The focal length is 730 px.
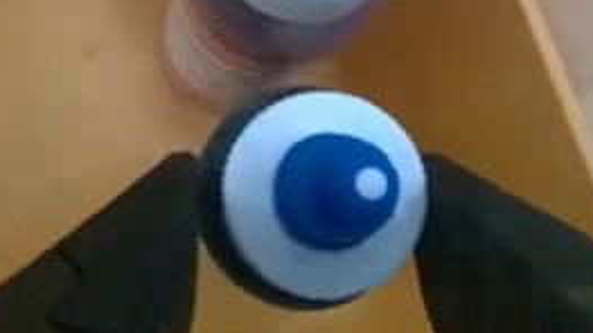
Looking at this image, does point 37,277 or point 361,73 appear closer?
point 37,277

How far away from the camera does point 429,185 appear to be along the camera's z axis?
0.327 feet

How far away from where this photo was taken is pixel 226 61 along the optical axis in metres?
0.14

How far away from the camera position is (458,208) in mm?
92

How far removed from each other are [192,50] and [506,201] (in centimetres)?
7.6

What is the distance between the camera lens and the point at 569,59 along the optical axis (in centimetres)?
22.0

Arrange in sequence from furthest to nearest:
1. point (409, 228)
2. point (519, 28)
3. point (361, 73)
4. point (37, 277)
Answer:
point (361, 73), point (519, 28), point (409, 228), point (37, 277)

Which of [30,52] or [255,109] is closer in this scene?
[255,109]

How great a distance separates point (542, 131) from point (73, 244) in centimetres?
8.9

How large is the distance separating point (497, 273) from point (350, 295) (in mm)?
20

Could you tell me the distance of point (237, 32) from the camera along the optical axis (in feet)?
0.39

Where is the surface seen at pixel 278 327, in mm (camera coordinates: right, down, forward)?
(-5, 40, 190)

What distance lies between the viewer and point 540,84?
0.13 m

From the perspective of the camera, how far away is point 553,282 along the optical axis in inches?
2.92

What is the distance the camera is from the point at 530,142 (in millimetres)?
136

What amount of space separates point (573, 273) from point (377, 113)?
3.0 cm

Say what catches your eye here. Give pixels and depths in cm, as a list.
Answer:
- blue-tipped bottle [310, 196]: 8.7 cm

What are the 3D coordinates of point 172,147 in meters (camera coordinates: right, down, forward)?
(-0.032, -0.005, 0.187)
